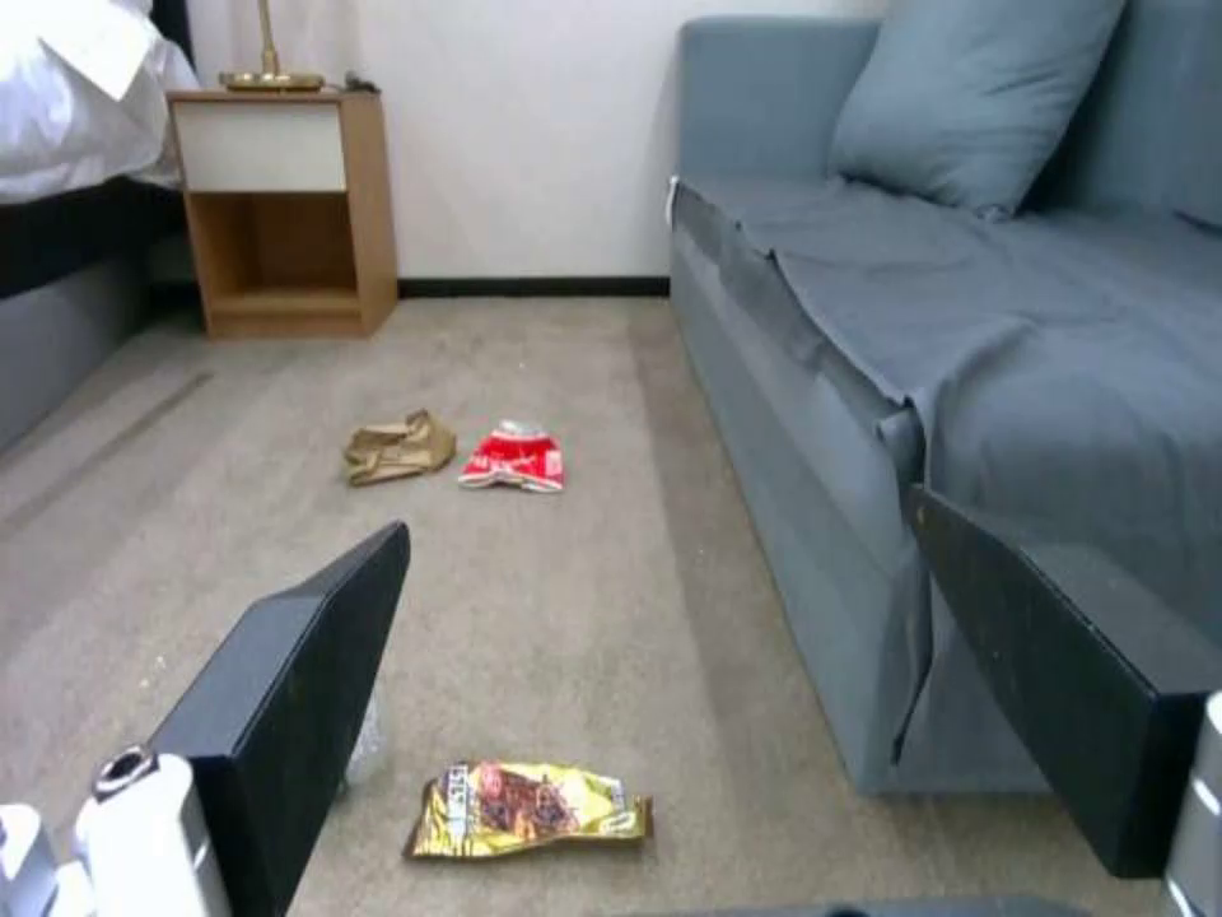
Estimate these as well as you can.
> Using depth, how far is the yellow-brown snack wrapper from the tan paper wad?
60.4 centimetres
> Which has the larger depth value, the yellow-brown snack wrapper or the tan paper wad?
The tan paper wad
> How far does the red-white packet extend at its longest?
15.0 centimetres
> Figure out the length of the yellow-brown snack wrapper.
19.6 centimetres
